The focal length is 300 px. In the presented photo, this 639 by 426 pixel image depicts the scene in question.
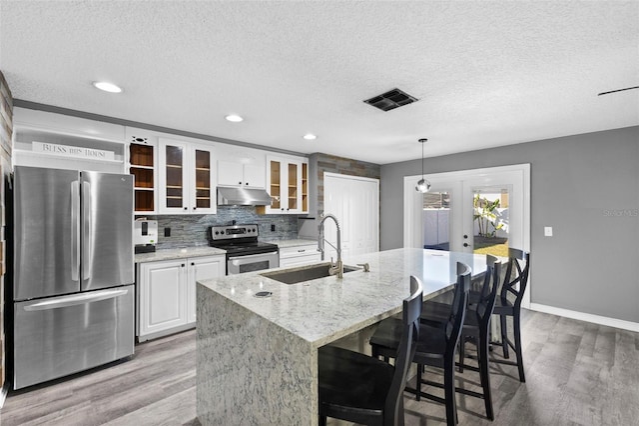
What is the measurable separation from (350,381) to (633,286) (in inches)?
164

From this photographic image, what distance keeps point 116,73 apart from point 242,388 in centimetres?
230

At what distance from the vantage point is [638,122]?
3.30m

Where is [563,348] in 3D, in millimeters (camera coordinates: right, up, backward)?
(2447, -1356, -2961)

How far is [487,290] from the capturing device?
2.00 meters

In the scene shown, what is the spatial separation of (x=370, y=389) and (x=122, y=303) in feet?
8.30

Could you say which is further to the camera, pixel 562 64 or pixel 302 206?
pixel 302 206

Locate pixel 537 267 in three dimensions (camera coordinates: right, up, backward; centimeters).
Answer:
(308, -77, -418)

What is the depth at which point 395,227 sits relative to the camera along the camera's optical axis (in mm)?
5910

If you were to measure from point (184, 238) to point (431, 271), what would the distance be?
3.14 m

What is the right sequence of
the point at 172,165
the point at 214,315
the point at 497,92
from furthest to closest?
the point at 172,165 > the point at 497,92 > the point at 214,315

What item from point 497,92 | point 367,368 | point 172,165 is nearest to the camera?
point 367,368

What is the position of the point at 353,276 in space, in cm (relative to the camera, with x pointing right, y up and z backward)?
(25, -46, -214)

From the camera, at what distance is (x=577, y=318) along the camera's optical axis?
3.80 meters

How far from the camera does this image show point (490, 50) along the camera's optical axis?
1854 millimetres

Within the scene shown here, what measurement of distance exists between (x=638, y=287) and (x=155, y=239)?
5728 mm

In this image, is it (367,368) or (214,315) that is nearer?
(367,368)

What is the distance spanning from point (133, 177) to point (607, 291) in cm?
552

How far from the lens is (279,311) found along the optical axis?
1351mm

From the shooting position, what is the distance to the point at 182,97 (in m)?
2.64

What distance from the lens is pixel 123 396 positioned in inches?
88.1

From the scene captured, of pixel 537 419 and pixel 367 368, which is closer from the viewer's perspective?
pixel 367 368

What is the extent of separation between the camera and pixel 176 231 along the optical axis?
3.88 metres
